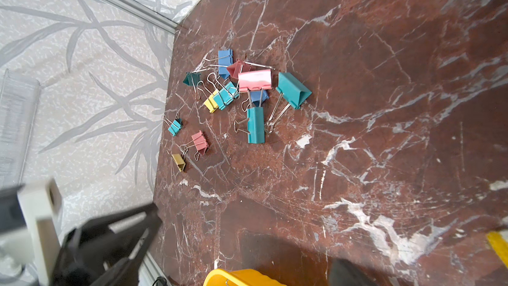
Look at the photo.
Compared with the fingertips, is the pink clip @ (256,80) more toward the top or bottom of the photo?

top

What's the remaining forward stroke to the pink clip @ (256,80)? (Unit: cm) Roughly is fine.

approx. 26 centimeters

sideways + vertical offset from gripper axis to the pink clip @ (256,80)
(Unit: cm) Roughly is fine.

right 3 centimeters, then up 4 centimeters

